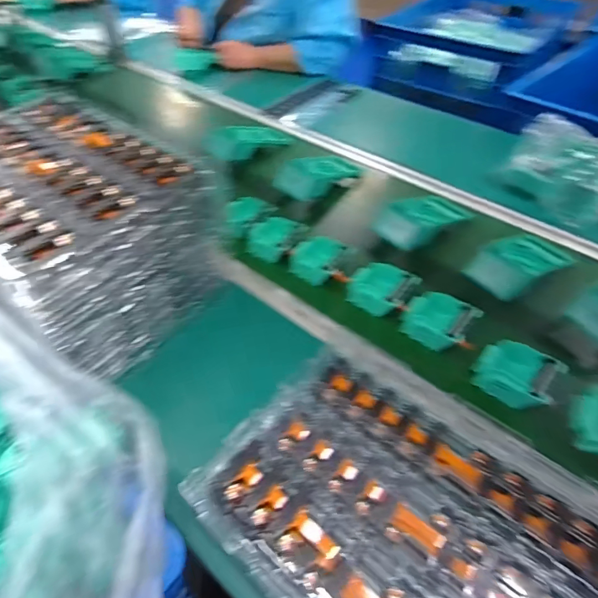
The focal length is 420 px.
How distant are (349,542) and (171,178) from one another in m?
0.43

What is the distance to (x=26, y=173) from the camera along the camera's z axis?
49.8cm

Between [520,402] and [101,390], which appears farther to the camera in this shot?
[520,402]

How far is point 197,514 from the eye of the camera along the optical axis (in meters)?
0.41

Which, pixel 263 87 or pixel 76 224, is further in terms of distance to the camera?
pixel 263 87

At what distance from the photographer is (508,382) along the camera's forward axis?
55.3cm

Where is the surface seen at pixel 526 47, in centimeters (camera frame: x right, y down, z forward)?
(73.0, -81.7, 154.2)

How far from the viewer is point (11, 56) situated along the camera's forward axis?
123.3 cm

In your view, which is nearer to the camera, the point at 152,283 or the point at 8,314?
the point at 8,314

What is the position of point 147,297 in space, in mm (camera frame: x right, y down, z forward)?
(-192, -1, 512)

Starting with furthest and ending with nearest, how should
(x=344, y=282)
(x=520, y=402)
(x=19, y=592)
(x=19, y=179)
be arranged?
(x=344, y=282)
(x=520, y=402)
(x=19, y=179)
(x=19, y=592)

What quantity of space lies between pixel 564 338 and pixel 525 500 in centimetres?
31.4

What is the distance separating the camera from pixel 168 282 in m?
0.52

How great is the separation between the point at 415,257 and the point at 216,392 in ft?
1.47

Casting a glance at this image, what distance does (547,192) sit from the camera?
881 mm

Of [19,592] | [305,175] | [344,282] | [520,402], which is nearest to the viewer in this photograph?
[19,592]

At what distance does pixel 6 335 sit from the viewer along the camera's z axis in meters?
0.41

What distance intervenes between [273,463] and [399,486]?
0.445ft

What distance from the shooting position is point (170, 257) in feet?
1.66

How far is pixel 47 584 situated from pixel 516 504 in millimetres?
433

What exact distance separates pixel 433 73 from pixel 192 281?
141.1 cm

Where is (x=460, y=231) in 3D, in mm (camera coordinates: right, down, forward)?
(286, -121, 825)

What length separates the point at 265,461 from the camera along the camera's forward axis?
0.43 m
